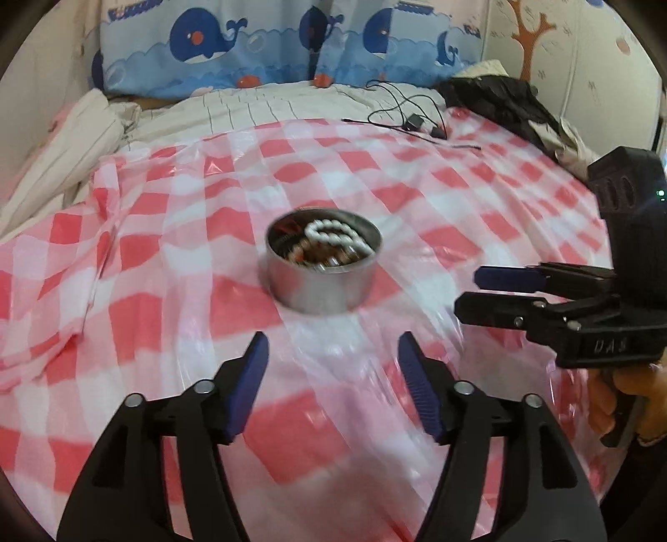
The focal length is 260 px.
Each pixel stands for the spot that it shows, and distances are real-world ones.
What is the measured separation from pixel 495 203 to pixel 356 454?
0.377m

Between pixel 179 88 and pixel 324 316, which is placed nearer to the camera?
pixel 324 316

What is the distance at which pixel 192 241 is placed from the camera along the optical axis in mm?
225

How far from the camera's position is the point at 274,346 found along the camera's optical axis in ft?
0.556

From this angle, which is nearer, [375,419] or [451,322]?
[375,419]

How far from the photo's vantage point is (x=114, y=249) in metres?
0.209

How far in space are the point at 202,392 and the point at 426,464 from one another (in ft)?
0.470

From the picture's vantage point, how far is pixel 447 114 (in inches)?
25.73

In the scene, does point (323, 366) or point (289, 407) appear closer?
point (289, 407)

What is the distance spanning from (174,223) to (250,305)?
0.162m

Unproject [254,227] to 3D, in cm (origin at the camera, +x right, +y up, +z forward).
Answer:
(-8.5, 4.9, 27.0)

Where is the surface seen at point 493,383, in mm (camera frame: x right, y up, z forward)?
(128, -88, 160)

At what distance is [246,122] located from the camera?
0.543 metres

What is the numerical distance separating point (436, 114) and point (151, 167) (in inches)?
31.53

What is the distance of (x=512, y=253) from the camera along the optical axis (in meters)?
0.257

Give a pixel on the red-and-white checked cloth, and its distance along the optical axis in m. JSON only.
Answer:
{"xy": [175, 259], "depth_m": 0.197}

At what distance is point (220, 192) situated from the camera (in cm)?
30.5

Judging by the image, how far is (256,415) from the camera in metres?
0.138

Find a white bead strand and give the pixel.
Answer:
(334, 235)

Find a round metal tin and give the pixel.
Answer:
(324, 267)
